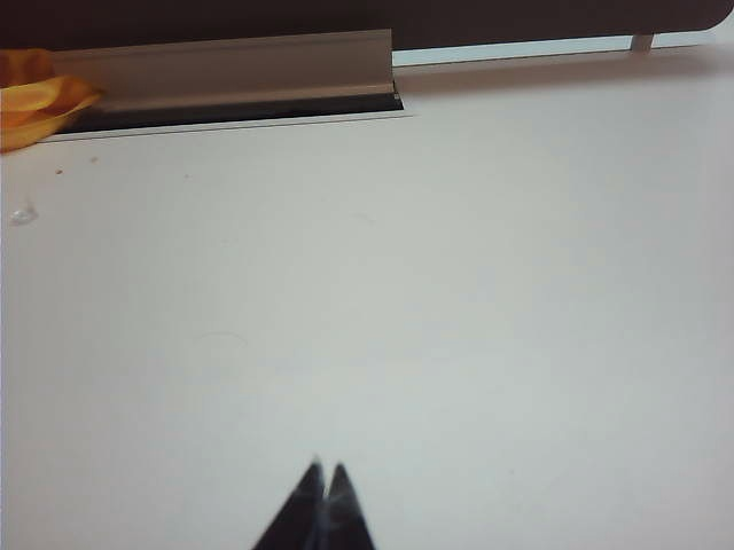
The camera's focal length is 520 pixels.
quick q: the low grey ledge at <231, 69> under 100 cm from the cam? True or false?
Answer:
true
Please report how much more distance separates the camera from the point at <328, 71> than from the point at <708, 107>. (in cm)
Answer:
8.2 cm
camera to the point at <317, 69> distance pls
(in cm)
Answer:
58.1 cm
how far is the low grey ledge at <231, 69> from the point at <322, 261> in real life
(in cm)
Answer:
34.5 cm
